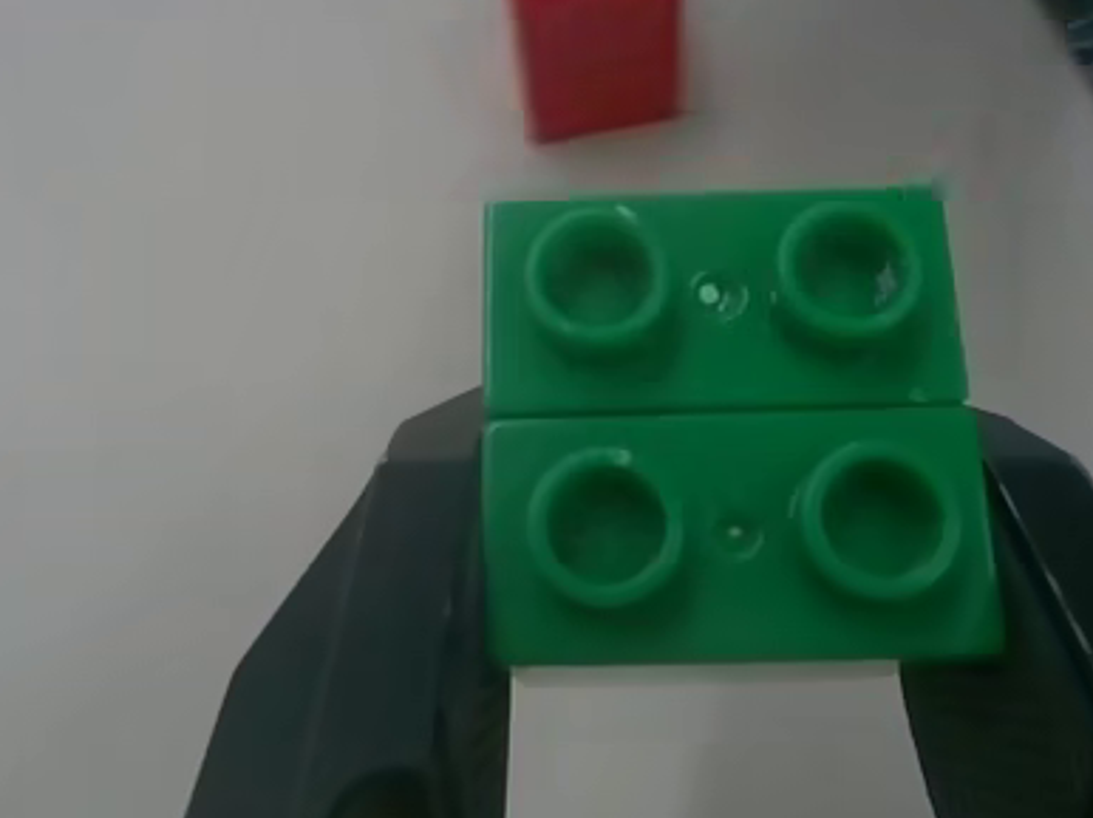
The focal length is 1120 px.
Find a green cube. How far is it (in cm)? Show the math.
Position in the image: (774, 295)
Edge pixels: (485, 309), (952, 295)
Apparent size = √((952 − 485)² + (309 − 295)²) = 467 px
Physical size ≈ 3.3 cm
Distance from the camera = focal length × physical size ÷ apparent size = 1120 × 3.3 ÷ 467 = 7.9 cm
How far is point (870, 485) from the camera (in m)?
0.074
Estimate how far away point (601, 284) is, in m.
0.081
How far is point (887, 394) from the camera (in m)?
0.076
